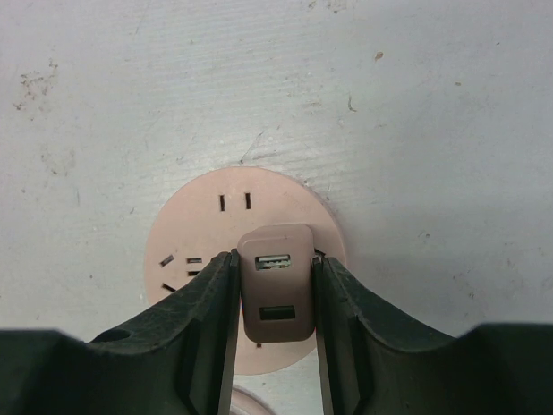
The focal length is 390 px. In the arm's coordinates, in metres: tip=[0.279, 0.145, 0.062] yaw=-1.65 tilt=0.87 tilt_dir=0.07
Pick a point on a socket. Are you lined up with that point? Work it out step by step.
Socket: pixel (235, 200)
Where the gripper would land, going straight down: (276, 261)
Gap right in the image ≈ -0.026 m
Gap up in the image ≈ 0.024 m
Image right, in the arm's axes = (cos(yaw), sin(yaw)) = (cos(-1.65), sin(-1.65)) = (-0.079, -0.997)
Image up, in the arm's axes = (-sin(yaw), cos(yaw)) = (0.997, -0.079)
Move = gap right · image right + gap up · image up = -0.026 · (-0.079, -0.997) + 0.024 · (0.997, -0.079) = (0.026, 0.024) m
Goal = tip + move = (0.279, 0.145) + (0.026, 0.024) = (0.305, 0.169) m
Distance to move = √(0.026² + 0.024²) = 0.035 m
Lined up (within 0.02 m)? 0.035 ≥ 0.02, so no
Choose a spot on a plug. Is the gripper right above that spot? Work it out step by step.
Plug: pixel (275, 248)
Where the gripper would land, going straight down: (276, 261)
Gap right in the image ≈ 0.003 m
Gap up in the image ≈ 0.006 m
Image right, in the arm's axes = (cos(yaw), sin(yaw)) = (cos(-1.65), sin(-1.65)) = (-0.079, -0.997)
Image up, in the arm's axes = (-sin(yaw), cos(yaw)) = (0.997, -0.079)
Move = gap right · image right + gap up · image up = 0.003 · (-0.079, -0.997) + 0.006 · (0.997, -0.079) = (0.006, -0.003) m
Goal = tip + move = (0.279, 0.145) + (0.006, -0.003) = (0.285, 0.142) m
Distance to move = √(0.006² + (-0.003)²) = 0.007 m
Lined up (within 0.02 m)? 0.007 < 0.02, so yes
